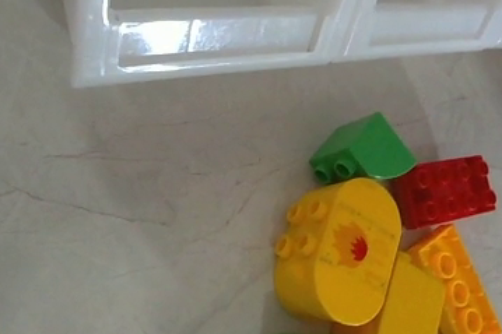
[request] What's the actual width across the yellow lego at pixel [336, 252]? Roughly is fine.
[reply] About 0.05 m across.
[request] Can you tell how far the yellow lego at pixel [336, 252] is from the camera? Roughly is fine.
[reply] Approximately 0.23 m.
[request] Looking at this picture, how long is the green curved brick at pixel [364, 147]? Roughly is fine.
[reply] It comes to about 0.04 m.
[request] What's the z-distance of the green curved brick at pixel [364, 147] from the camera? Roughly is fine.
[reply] It's 0.25 m away.
